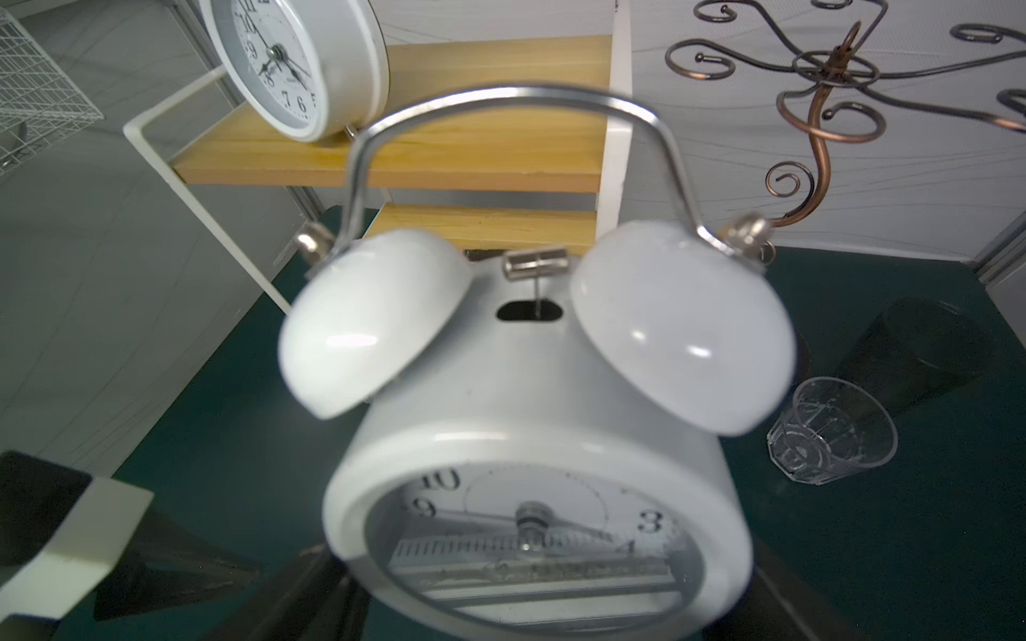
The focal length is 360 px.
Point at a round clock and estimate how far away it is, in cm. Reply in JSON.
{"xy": [301, 52], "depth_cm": 18.2}
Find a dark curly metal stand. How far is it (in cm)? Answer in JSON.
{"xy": [824, 72], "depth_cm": 26.7}
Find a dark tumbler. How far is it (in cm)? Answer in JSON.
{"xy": [946, 350], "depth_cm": 36.0}
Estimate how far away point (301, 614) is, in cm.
6.0
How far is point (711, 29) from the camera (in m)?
0.42
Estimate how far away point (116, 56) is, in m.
0.46
